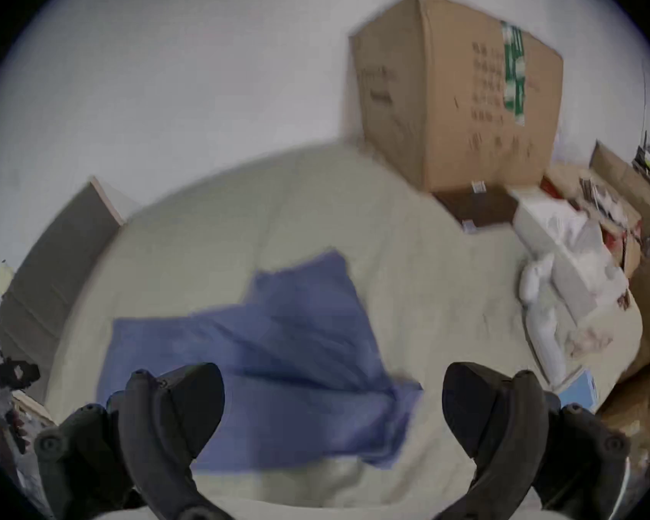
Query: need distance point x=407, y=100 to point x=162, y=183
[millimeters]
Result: roughly 1181 mm
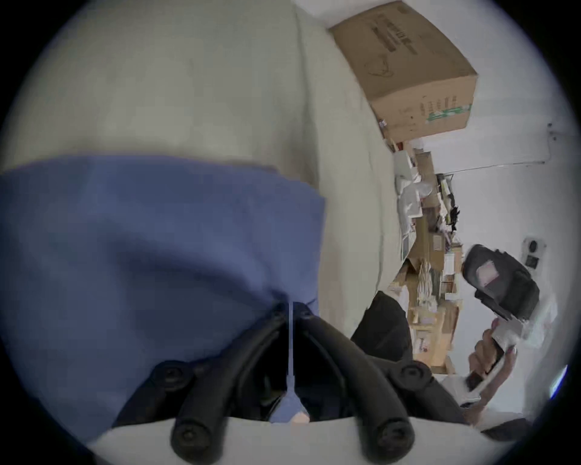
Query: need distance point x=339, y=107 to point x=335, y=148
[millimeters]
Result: roughly 125 mm
